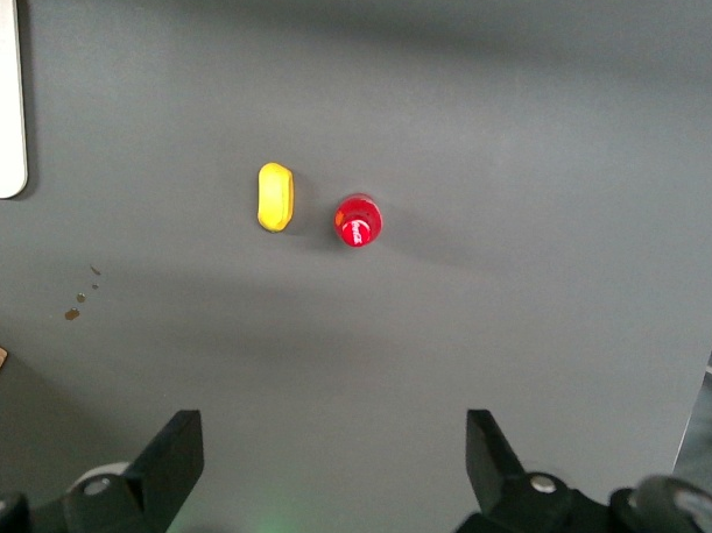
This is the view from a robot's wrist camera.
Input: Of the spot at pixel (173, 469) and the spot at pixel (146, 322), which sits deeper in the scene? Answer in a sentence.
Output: When the spot at pixel (173, 469) and the spot at pixel (146, 322) are compared by camera distance, the farther is the spot at pixel (146, 322).
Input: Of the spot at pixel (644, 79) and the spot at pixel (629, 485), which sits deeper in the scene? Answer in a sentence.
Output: When the spot at pixel (644, 79) and the spot at pixel (629, 485) are compared by camera distance, the farther is the spot at pixel (629, 485).
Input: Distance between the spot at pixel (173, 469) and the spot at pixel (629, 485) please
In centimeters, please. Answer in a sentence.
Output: The real-world distance between the spot at pixel (173, 469) and the spot at pixel (629, 485) is approximately 76.1 centimeters.
